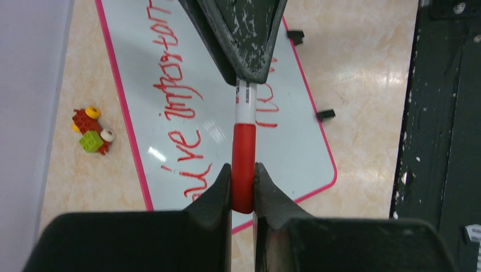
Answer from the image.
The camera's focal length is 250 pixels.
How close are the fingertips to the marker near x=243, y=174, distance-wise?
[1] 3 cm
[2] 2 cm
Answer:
[1]
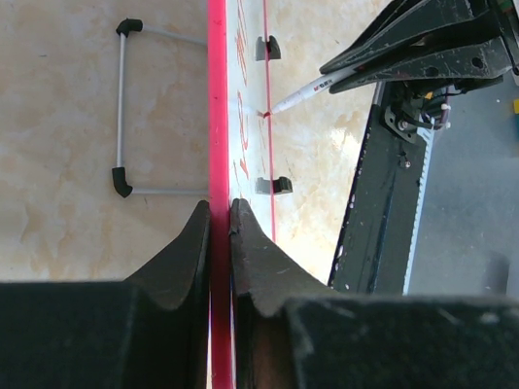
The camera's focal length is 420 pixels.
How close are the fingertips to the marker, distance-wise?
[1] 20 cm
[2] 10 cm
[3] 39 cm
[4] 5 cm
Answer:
[1]
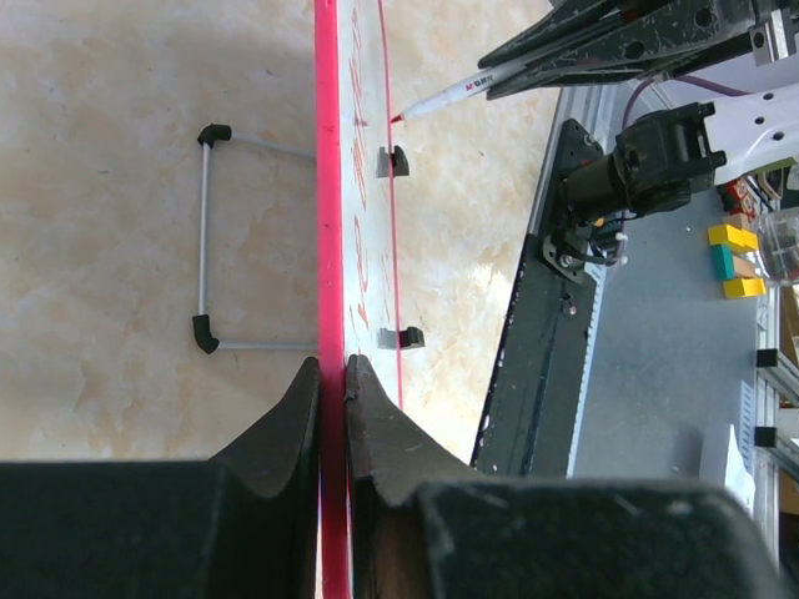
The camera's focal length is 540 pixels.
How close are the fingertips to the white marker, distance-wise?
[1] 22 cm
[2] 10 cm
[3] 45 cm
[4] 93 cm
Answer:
[1]
